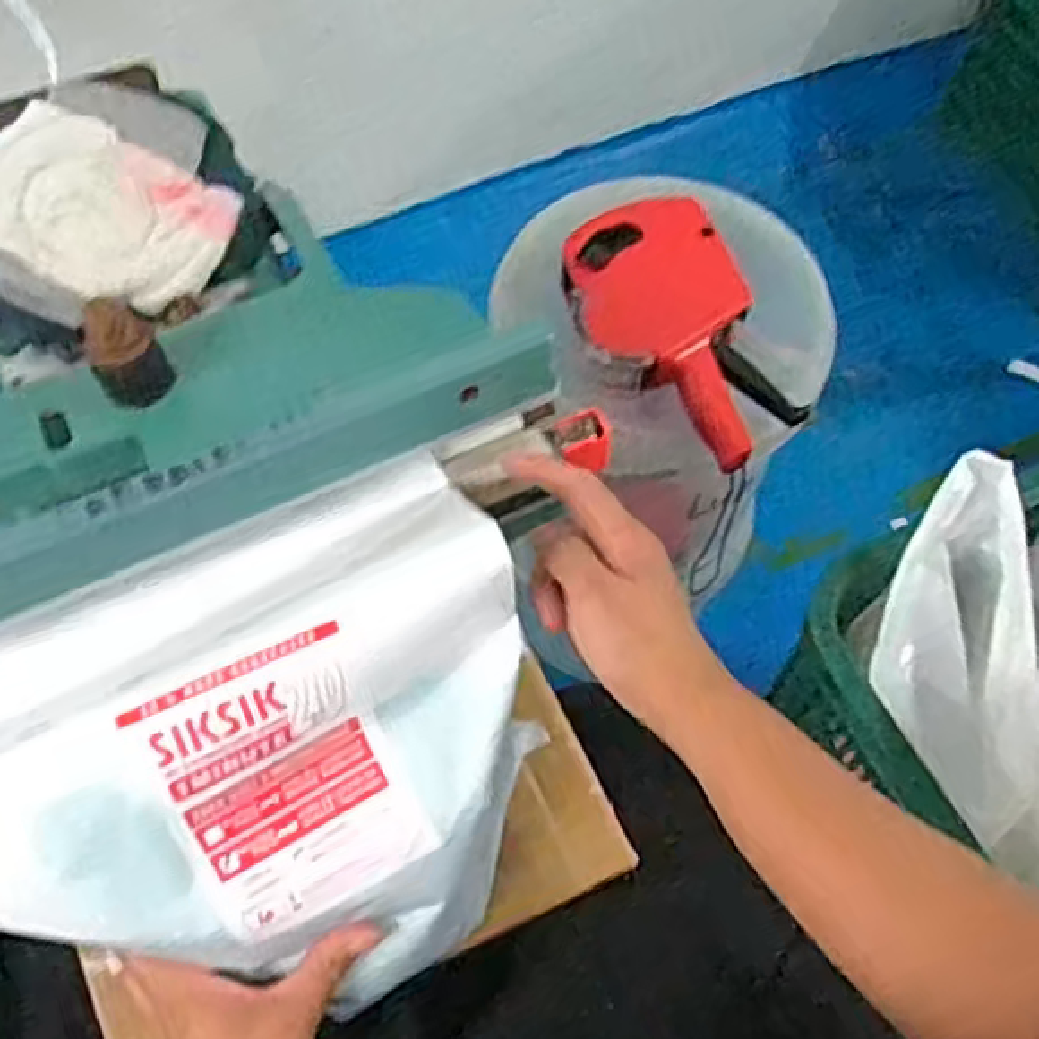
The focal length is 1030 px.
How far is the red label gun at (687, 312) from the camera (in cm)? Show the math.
Endpoints: (595, 217), (745, 465)
Actual span ≈ 21.0 cm
Apparent span = √((745 - 595)² + (465 - 217)²) = 290 px
Distance = focal length · actual span / apparent span = 1030 · 21.0 / 290 = 74.6 cm
